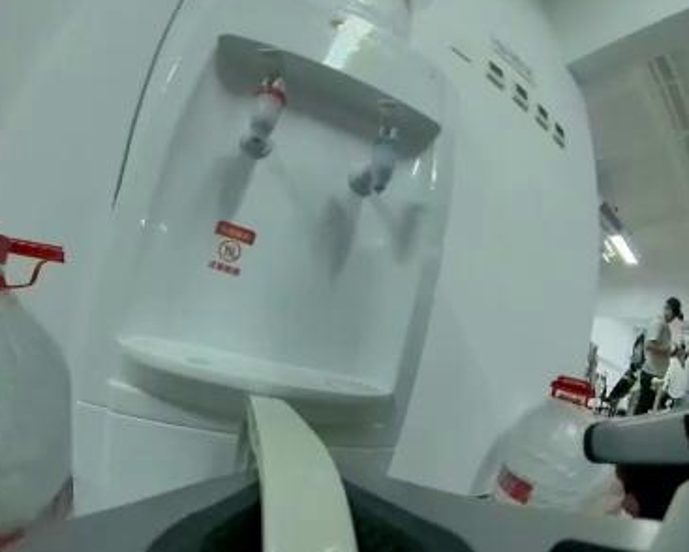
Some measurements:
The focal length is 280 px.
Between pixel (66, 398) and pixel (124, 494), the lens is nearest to pixel (124, 494).
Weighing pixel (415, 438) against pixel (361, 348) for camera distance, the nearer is pixel (361, 348).
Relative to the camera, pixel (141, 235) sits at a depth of 185 millimetres.
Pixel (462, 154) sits 709 millimetres from the camera.
